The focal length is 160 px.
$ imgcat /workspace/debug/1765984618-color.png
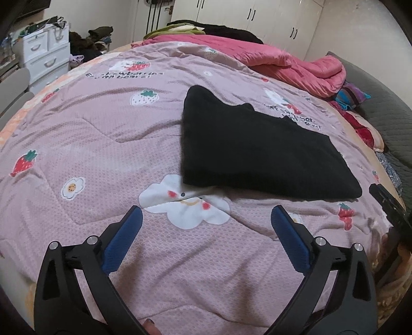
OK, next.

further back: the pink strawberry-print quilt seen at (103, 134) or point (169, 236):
the pink strawberry-print quilt seen at (103, 134)
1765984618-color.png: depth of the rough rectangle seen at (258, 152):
231 millimeters
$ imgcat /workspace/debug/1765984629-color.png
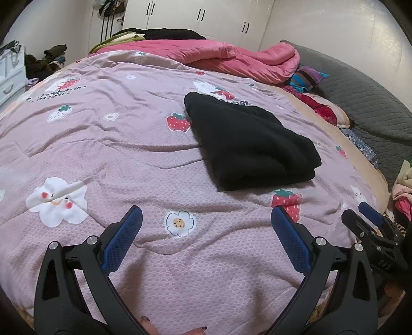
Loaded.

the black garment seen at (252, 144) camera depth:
201 millimeters
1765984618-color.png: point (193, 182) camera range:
175 millimeters
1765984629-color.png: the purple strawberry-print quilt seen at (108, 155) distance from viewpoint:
202 millimeters
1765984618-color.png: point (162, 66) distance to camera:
454 millimeters
